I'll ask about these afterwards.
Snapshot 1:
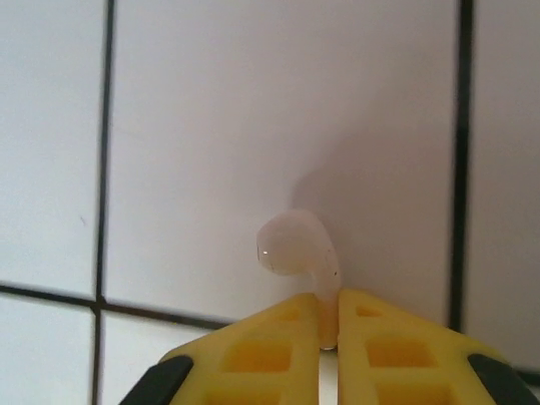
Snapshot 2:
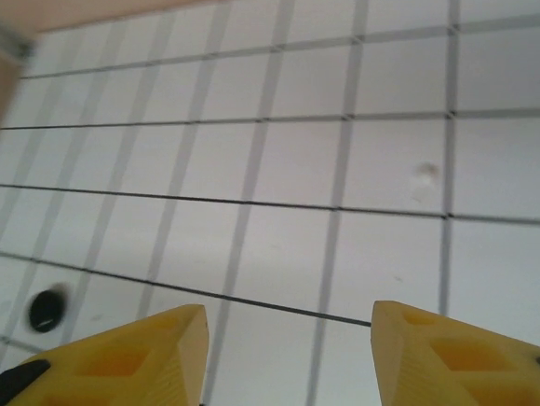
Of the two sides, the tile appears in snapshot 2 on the right.
